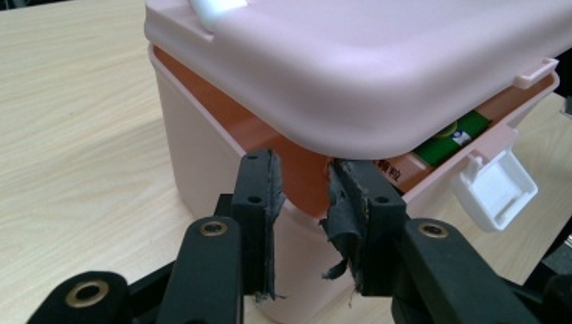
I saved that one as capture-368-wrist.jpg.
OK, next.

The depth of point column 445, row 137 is 23.3 centimeters.
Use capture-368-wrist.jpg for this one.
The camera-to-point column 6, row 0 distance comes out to 154.6 centimeters.
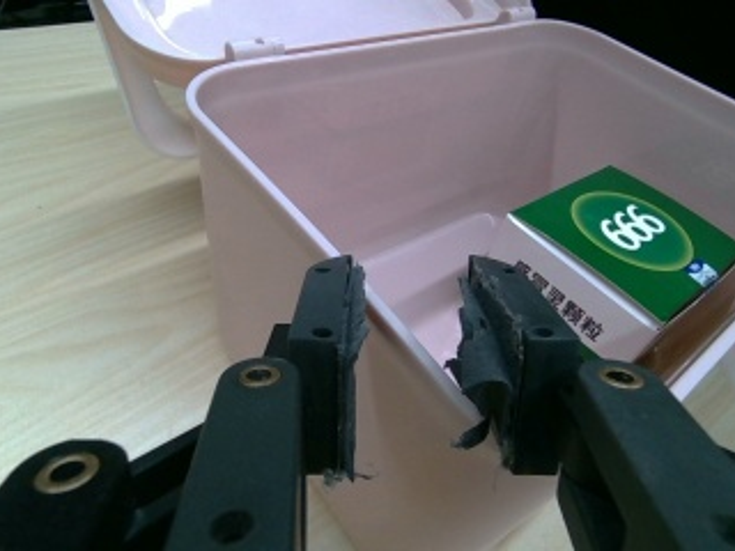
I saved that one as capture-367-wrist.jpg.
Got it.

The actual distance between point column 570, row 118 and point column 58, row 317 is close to 28.4 centimeters.
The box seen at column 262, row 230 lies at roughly 13.4 centimeters from the camera.
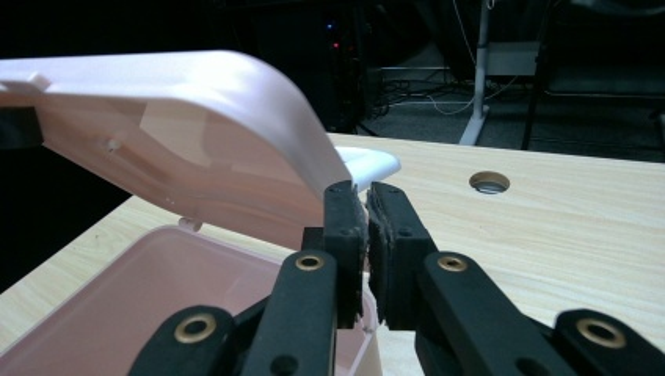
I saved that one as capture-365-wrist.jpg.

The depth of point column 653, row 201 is 37.7 centimeters.
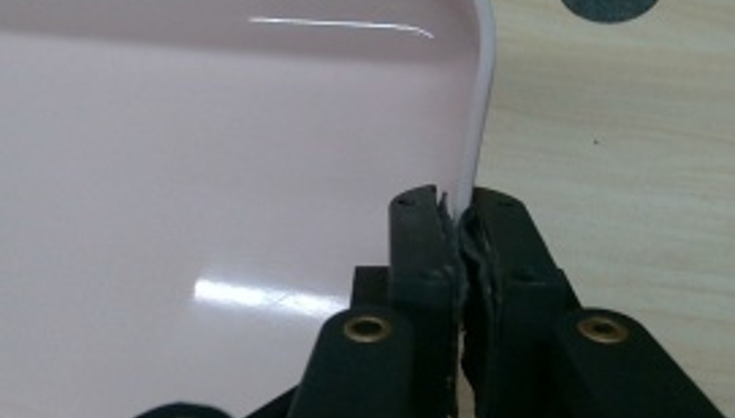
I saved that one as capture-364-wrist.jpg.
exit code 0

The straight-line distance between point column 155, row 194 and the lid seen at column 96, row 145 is 3.1 centimeters.
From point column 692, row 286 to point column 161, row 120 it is 20.6 centimeters.
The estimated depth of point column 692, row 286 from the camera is 22.1 centimeters.
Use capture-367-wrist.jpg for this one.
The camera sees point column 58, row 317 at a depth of 23.4 centimeters.
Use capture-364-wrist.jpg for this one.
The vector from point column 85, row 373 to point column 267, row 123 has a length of 10.1 centimeters.
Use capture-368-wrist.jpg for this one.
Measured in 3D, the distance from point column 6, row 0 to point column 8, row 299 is 197.5 centimeters.
